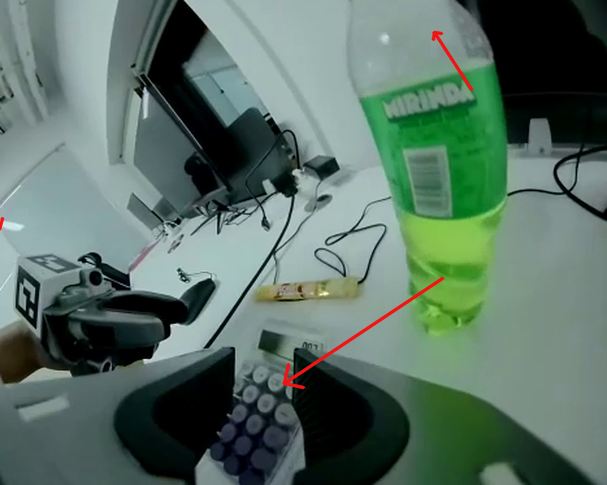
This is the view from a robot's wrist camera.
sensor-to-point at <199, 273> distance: 46.4 centimetres
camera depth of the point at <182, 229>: 111.8 centimetres
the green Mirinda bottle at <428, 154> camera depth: 6.4 centimetres
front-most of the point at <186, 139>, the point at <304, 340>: the point at <304, 340>
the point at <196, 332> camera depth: 28.8 centimetres
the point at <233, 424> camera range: 12.2 centimetres
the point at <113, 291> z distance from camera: 17.1 centimetres
